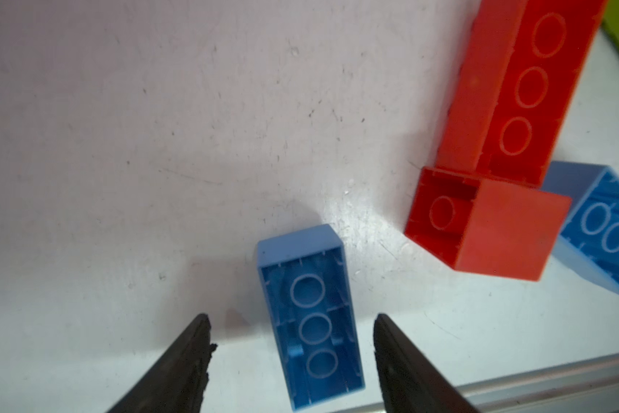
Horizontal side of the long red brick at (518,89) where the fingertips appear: left
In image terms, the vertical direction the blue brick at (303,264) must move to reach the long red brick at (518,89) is up.
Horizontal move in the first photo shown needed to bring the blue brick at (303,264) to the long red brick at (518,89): right.
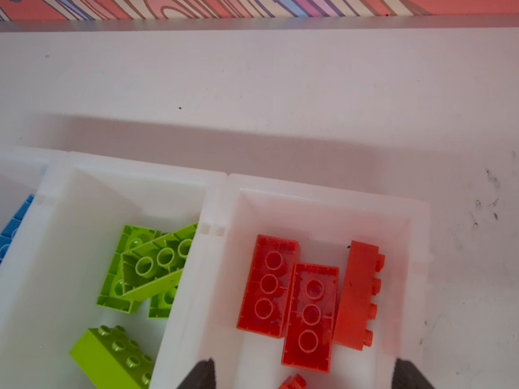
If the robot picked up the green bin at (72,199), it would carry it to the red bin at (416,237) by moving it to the right in the frame.
